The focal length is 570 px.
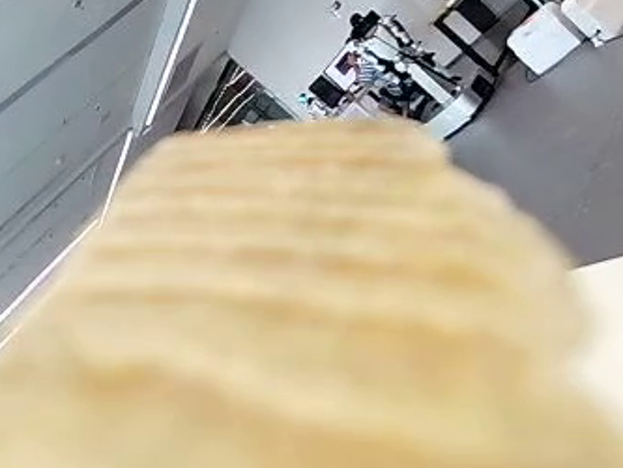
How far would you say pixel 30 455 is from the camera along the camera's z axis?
0.251ft

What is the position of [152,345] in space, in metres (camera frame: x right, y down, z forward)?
(-0.029, 0.020, 0.103)

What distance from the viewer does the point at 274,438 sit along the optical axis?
87 millimetres

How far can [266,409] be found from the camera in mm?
94

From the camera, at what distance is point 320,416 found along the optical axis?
93 millimetres

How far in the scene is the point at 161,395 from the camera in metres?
0.091

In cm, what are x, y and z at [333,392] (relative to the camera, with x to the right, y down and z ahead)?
(0.4, 2.7, 10.0)

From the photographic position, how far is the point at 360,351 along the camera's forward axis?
11.7 cm

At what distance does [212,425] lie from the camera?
8.8 cm

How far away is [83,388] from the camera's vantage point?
0.292 feet

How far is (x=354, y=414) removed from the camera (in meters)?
0.094
